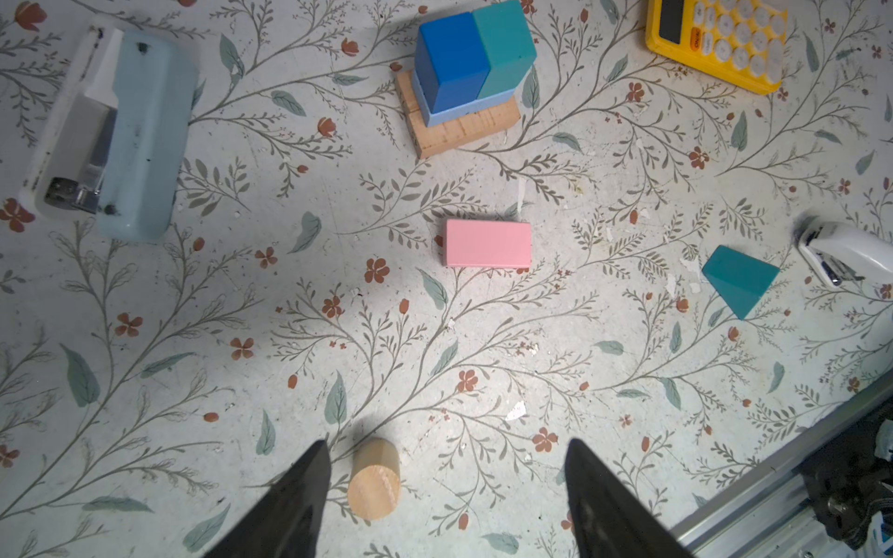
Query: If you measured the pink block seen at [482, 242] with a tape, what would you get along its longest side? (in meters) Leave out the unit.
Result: 0.060
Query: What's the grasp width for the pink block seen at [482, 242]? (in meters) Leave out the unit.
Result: 0.029
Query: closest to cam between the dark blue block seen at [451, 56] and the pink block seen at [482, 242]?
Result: dark blue block
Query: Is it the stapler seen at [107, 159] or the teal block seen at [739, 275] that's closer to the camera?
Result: stapler
